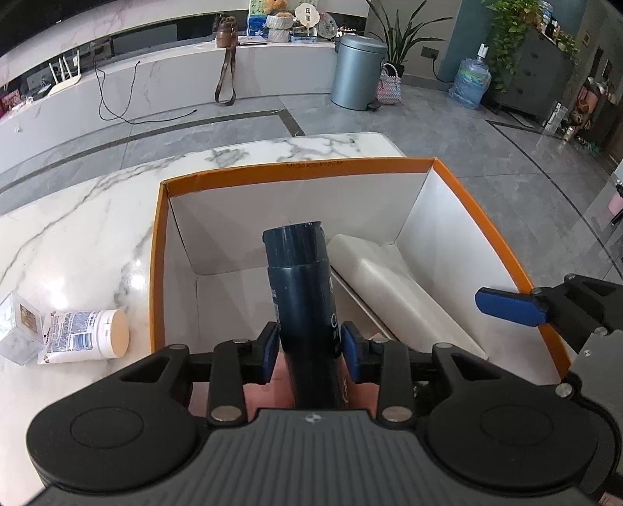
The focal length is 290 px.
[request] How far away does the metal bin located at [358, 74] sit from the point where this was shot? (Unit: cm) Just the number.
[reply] 126.2
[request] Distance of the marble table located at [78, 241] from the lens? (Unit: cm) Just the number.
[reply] 26.2
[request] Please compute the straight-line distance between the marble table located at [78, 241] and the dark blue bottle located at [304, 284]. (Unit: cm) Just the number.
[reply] 30.9
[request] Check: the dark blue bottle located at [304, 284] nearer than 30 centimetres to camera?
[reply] yes
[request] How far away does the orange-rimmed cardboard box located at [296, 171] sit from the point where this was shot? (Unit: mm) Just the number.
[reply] 195
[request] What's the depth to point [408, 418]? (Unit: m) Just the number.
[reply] 0.058
